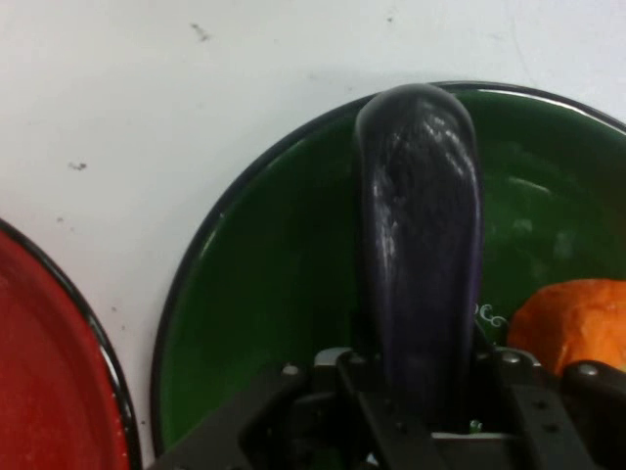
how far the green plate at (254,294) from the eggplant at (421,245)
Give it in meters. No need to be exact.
Roughly 0.10 meters.
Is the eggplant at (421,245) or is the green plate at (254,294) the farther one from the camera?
The green plate, I'd say.
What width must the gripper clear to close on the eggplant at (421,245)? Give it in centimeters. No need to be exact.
Close to 3 centimeters.
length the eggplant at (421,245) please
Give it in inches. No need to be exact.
Maybe 4 inches.
